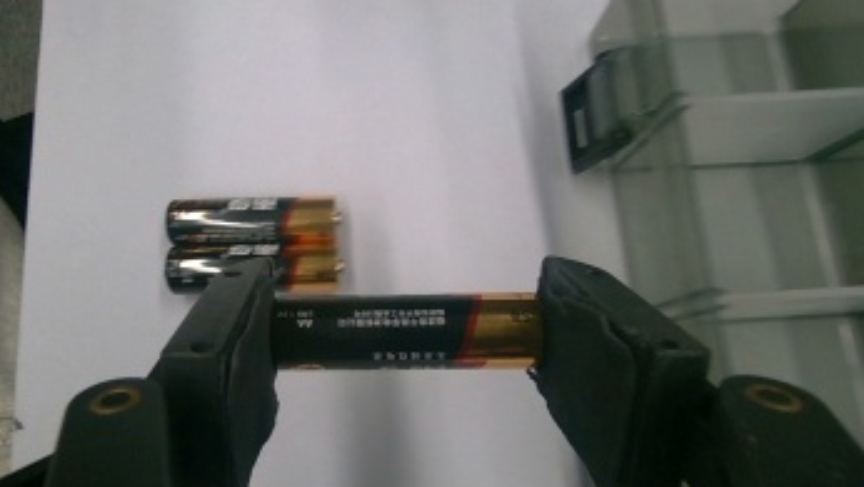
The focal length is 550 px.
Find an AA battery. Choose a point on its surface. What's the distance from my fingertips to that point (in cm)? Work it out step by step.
Where the fingertips would meet: at (401, 293), depth ~ 11.2 cm
AA battery: at (393, 330), depth ~ 8.3 cm
Forward = object depth - fingertip depth = 8.3 - 11.2 = -2.9 cm
Right of the fingertips ~ -0.4 cm
Down from the fingertips ~ 0.4 cm
Distance = sqrt(forward**2 + right**2 + down**2) = sqrt((-2.9)**2 + (-0.4)**2 + 0.4**2) = 3.0 cm
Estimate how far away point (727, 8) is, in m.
0.169
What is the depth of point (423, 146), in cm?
17.4
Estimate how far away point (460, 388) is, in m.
0.157
